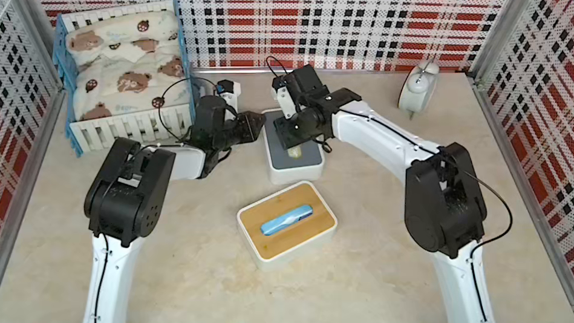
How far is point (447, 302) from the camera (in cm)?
64.2
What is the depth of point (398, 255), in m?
0.91
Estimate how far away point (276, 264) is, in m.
0.85
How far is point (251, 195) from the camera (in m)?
0.99
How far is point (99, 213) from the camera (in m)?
0.61
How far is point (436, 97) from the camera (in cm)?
114.3
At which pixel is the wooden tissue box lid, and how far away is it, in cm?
(274, 224), 89.8 cm
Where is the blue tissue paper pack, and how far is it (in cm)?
(274, 225), 89.8 cm
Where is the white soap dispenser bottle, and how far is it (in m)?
(418, 88), 1.052 m
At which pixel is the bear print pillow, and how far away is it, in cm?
(133, 63), 114.5 cm
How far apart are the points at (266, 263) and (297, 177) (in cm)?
21.6
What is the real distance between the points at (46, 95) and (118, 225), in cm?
76.6
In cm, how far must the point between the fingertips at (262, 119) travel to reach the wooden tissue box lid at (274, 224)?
26.8
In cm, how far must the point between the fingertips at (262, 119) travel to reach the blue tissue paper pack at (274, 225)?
26.9
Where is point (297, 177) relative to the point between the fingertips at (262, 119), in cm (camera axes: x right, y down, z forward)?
7.7, 13.0, -6.4
